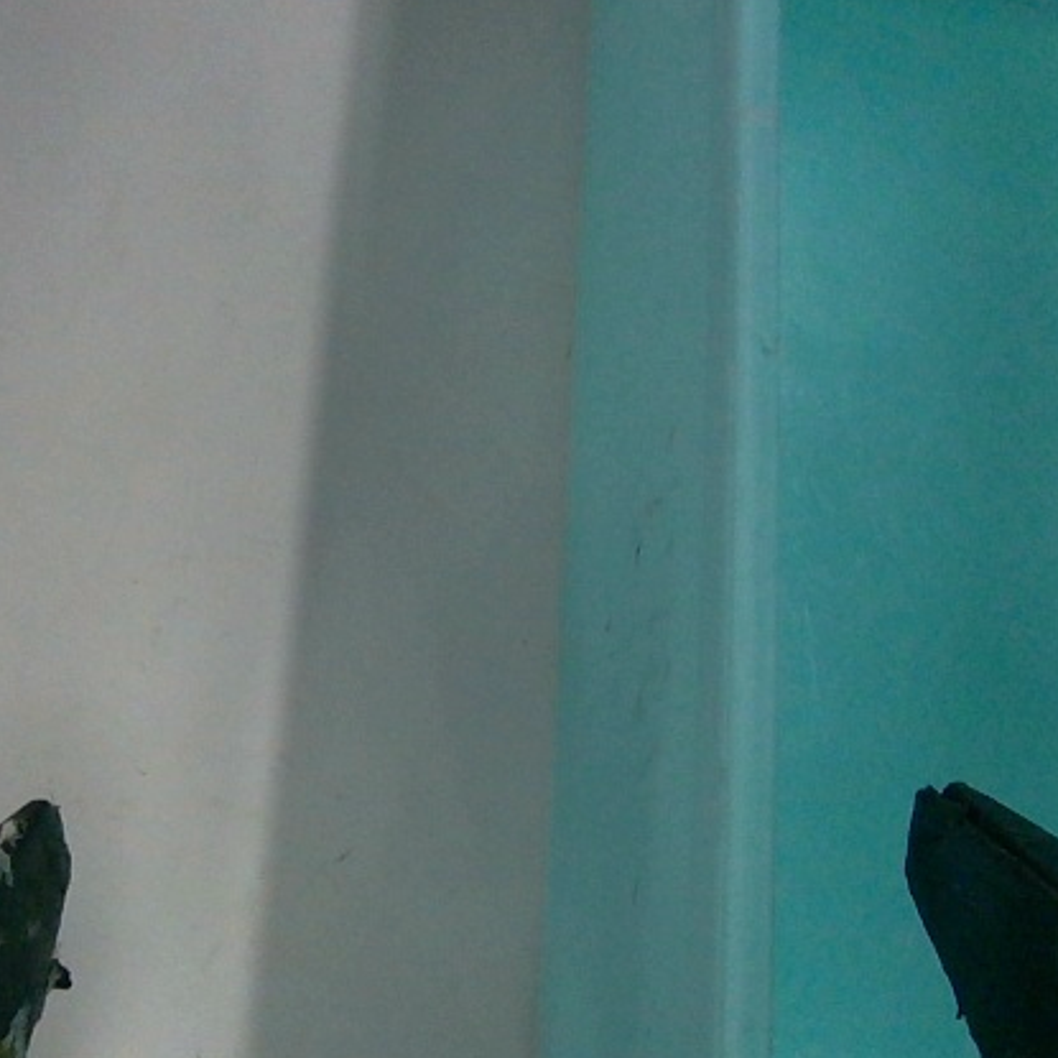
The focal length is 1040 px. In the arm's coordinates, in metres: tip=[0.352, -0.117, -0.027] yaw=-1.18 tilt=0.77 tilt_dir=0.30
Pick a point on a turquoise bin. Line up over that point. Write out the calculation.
Turquoise bin: at (888, 495)
Going straight down, the gripper lands at: (436, 842)
Gap right in the picture ≈ 0.082 m
Gap up in the picture ≈ 0.057 m
Picture right, in the arm's axes = (cos(yaw), sin(yaw)) = (cos(-1.18), sin(-1.18)) = (0.381, -0.925)
Picture up, in the arm's axes = (-sin(yaw), cos(yaw)) = (0.925, 0.381)
Move = gap right · picture right + gap up · picture up = 0.082 · (0.381, -0.925) + 0.057 · (0.925, 0.381) = (0.084, -0.054) m
Goal = tip + move = (0.352, -0.117) + (0.084, -0.054) = (0.436, -0.171) m
Length of the move = √(0.084² + (-0.054)²) = 0.100 m
Lined up to begin with (within 0.02 m)? 0.100 ≥ 0.02, so no
